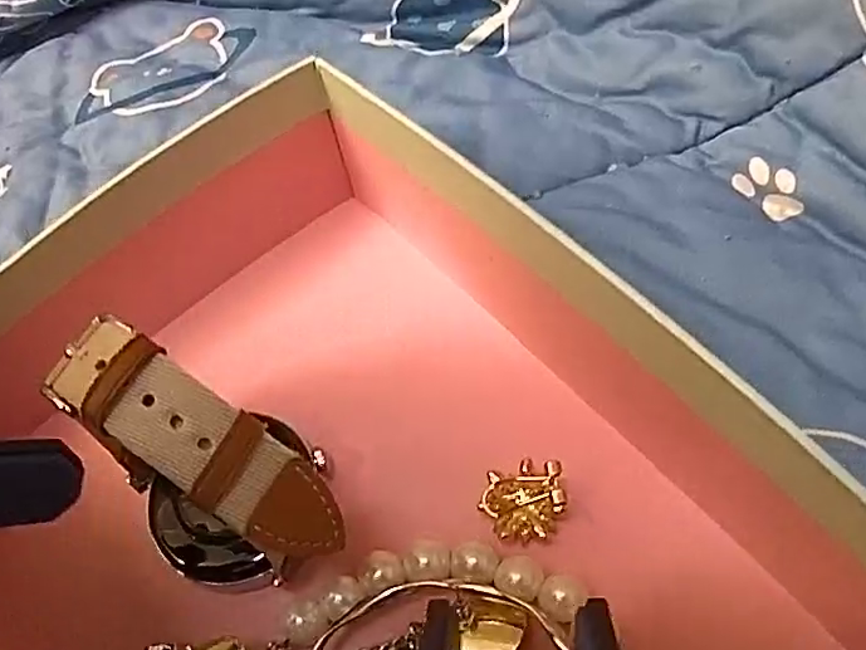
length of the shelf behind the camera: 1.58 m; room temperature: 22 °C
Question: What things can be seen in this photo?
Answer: An open box with a pink inside holds a watch, a gold brooch-like piece, a string of pearl-like beads and other jewellery, on a blue quilted cover, with dark gripper tips at the edge.

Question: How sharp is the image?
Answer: Slightly soft and grainy

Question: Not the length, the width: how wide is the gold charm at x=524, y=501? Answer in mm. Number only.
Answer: 18

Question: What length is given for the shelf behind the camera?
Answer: The shelf's length is given as 1.58 m.

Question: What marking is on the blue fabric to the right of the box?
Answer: There is a pale paw print on it.

